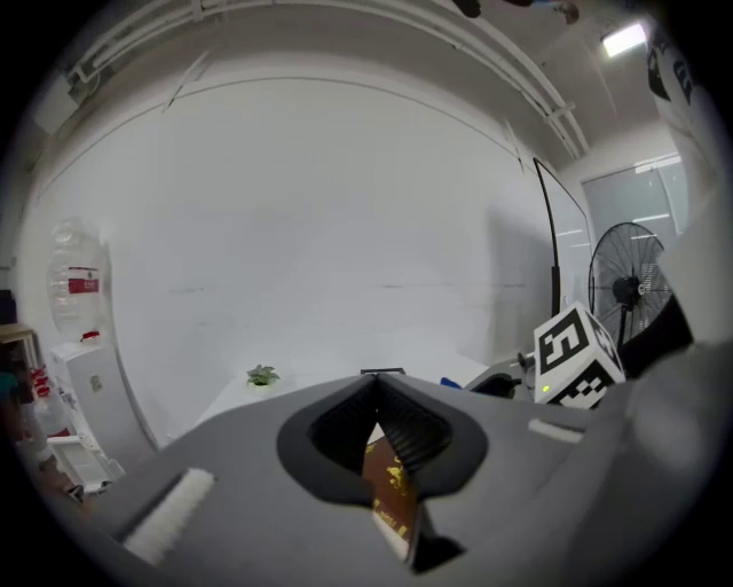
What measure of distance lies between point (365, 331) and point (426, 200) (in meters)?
0.600

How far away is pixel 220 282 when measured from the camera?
0.476 m

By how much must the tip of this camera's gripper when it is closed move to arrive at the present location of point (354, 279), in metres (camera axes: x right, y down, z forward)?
(-0.058, -0.096, 0.486)

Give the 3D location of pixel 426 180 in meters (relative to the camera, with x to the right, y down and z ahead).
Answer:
(0.257, -0.493, 0.668)

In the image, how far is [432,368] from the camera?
0.589m

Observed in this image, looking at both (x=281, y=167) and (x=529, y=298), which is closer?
(x=281, y=167)

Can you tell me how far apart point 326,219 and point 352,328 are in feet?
1.289

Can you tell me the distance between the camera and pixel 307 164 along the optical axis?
53.8 cm

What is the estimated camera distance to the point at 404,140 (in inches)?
25.17

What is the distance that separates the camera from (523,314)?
2.904 ft

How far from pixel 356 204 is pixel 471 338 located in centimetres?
78.8

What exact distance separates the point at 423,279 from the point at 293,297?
487 mm

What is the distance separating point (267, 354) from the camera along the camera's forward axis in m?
0.521

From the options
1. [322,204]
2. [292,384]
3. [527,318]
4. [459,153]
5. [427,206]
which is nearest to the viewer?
[292,384]

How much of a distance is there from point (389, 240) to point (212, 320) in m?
0.700

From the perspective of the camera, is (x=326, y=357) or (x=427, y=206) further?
(x=427, y=206)

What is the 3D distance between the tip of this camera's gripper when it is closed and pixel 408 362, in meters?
0.602

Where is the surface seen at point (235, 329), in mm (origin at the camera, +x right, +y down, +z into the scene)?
(-451, 130, 491)

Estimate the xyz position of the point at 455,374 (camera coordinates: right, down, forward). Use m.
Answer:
(0.305, 0.294, 0.536)

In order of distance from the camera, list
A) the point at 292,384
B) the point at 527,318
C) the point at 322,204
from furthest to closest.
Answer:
the point at 527,318
the point at 322,204
the point at 292,384

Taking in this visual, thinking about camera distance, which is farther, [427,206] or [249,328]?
[427,206]

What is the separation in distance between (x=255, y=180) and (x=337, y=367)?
0.741 meters

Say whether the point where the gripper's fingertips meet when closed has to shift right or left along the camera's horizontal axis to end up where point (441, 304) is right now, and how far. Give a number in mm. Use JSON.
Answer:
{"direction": "right", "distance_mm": 300}

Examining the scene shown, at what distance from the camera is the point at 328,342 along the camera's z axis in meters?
0.576

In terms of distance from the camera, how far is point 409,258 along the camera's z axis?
64.9 centimetres

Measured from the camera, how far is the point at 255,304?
1.677 ft

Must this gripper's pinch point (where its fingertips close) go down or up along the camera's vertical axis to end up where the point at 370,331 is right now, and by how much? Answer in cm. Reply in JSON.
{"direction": "down", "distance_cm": 9.5}
